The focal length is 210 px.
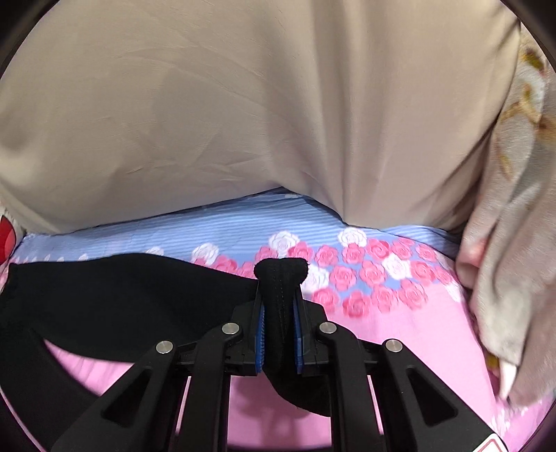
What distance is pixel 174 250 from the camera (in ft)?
0.913

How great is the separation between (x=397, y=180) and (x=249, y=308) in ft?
0.716

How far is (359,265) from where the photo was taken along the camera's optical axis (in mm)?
244

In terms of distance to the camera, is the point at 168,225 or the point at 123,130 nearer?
the point at 123,130

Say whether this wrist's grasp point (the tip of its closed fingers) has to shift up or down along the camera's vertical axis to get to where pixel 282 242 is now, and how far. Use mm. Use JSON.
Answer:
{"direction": "up", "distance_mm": 25}

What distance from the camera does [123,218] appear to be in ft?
0.971

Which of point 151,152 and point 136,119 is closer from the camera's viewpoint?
point 136,119

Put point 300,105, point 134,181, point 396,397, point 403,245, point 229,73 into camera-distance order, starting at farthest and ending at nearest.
point 403,245 → point 134,181 → point 300,105 → point 229,73 → point 396,397

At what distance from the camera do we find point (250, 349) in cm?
7.0

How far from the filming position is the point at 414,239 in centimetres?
26.0

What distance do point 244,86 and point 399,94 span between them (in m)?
0.143

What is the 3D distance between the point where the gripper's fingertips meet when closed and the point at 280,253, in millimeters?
138

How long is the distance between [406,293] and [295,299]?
0.580ft

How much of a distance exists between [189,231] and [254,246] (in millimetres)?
107

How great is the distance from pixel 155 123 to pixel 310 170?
0.583ft

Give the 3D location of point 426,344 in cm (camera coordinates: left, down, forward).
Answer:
(-15.0, 11.4, 16.1)

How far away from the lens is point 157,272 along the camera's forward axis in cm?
22.1

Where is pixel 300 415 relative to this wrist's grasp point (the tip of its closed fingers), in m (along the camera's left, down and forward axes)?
(-0.016, 0.115, 0.003)

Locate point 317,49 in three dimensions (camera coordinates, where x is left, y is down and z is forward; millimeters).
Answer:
(-33, -160, 135)

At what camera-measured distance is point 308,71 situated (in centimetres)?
15.1

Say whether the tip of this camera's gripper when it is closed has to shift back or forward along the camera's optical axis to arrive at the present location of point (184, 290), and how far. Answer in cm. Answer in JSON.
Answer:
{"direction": "forward", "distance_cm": 6.9}

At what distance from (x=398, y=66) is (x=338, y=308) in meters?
0.247

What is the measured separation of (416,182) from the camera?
218mm

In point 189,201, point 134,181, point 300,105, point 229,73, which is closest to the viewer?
point 229,73

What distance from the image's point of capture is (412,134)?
0.575ft

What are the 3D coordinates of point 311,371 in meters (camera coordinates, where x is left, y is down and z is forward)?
(-0.012, 0.050, 0.066)
